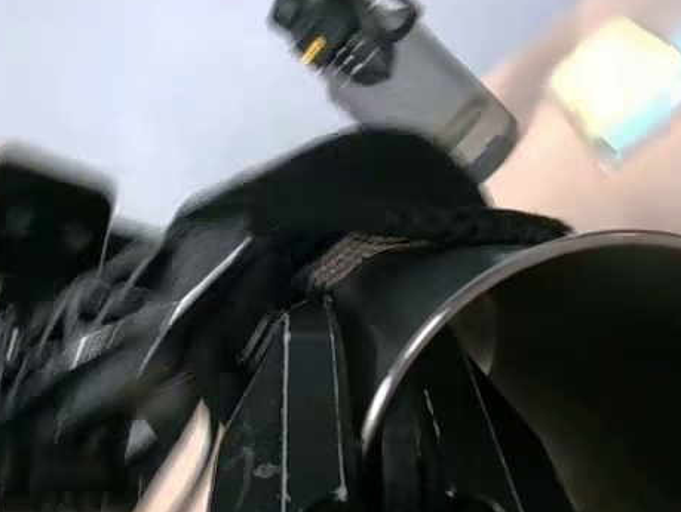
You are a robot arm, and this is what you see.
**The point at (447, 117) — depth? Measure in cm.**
44.0 centimeters

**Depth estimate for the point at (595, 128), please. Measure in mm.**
371 millimeters

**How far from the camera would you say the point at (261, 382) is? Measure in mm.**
68 millimeters

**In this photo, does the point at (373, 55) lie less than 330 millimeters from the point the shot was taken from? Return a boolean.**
false

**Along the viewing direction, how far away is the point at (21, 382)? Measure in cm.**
12.8 centimeters

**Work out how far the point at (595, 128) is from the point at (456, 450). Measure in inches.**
14.0 inches

